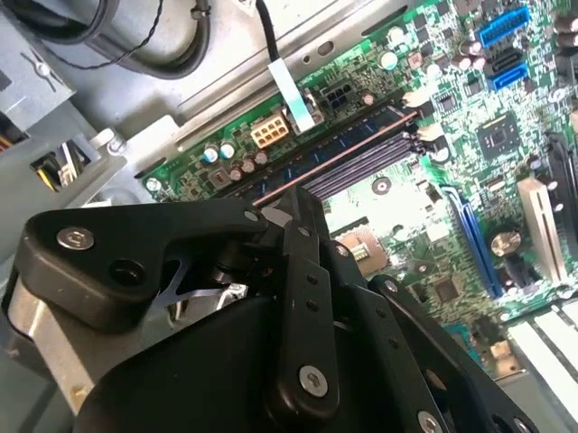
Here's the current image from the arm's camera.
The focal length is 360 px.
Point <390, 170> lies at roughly 21.5 centimeters from the camera.
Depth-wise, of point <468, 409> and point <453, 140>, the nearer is point <468, 409>.
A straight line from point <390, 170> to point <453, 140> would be 3.9 centimeters long.
